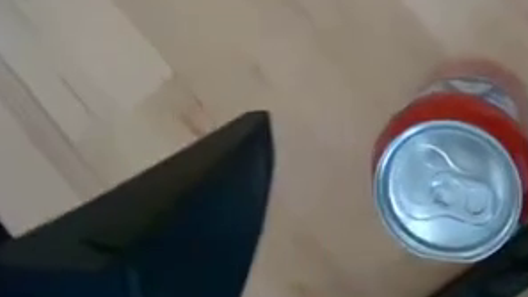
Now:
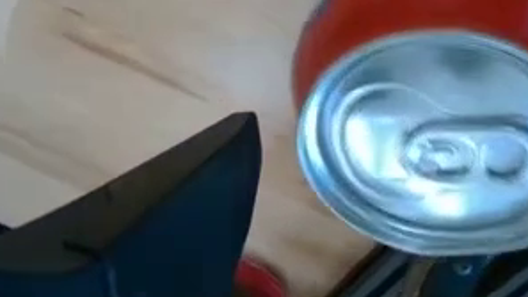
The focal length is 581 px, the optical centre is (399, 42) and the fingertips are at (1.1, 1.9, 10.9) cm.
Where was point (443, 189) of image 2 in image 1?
[439, 214]
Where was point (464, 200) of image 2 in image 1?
[447, 227]
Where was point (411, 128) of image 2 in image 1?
[439, 168]
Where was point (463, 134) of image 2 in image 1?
[461, 182]
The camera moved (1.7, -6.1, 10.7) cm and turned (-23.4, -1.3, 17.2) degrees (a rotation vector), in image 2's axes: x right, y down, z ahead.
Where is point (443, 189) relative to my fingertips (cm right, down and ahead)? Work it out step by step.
Match in image 1: (439, 214)
Lens distortion: small
Without the rotation = (439, 214) rotated by (23.4, 1.3, -17.2) degrees = (463, -46)
Disparity in y = -46 - 189 = -235 px
Pixels from centre = -46 - 42 = -88 px
Depth = (focal length * move down - pixels from centre * move ahead) / disparity = (581 * (-6.1) - (-88) * 10.7) / (-235) = (-3544.1 - (-941.6)) / (-235) = -2602.5 / (-235) = 11.1 cm
Right of the camera = (x - centre x) * depth / focal length = (443 - 399) * 11.1 / 581 = 0.8 cm
Down from the camera = (y - centre y) * depth / focal length = (189 - 42) * 11.1 / 581 = 2.8 cm
From the fingertips = (right, down, depth) - fingertips = (0.8, 2.8, 11.1) - (1.1, 1.9, 10.9) = (-0.3, 0.9, 0.2) cm
Between the fingers? yes
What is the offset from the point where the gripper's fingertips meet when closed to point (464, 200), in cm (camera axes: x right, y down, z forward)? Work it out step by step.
Match in image 1: (447, 227)
Lens distortion: small
Without the rotation = (447, 227) rotated by (23.4, 1.3, -17.2) degrees = (474, -36)
Disparity in y = -36 - 200 = -236 px
Pixels from centre = -36 - 42 = -78 px
Depth = (focal length * move down - pixels from centre * move ahead) / disparity = (581 * (-6.1) - (-78) * 10.7) / (-236) = (-3544.1 - (-834.6)) / (-236) = -2709.5 / (-236) = 11.5 cm
Right of the camera = (x - centre x) * depth / focal length = (464 - 399) * 11.5 / 581 = 1.3 cm
Down from the camera = (y - centre y) * depth / focal length = (200 - 42) * 11.5 / 581 = 3.1 cm
From the fingertips = (right, down, depth) - fingertips = (1.3, 3.1, 11.5) - (1.1, 1.9, 10.9) = (0.2, 1.2, 0.6) cm
Between the fingers? maybe
